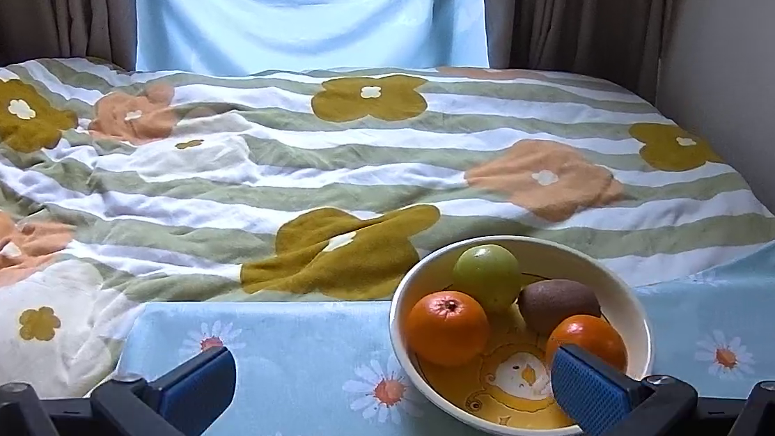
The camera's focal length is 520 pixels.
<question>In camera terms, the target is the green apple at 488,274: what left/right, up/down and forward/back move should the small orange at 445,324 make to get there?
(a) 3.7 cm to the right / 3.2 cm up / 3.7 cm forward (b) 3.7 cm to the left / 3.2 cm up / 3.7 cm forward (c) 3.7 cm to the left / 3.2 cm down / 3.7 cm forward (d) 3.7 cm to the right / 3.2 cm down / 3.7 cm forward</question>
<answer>(a) 3.7 cm to the right / 3.2 cm up / 3.7 cm forward</answer>
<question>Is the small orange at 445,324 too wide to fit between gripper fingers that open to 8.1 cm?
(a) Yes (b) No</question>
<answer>(b) No</answer>
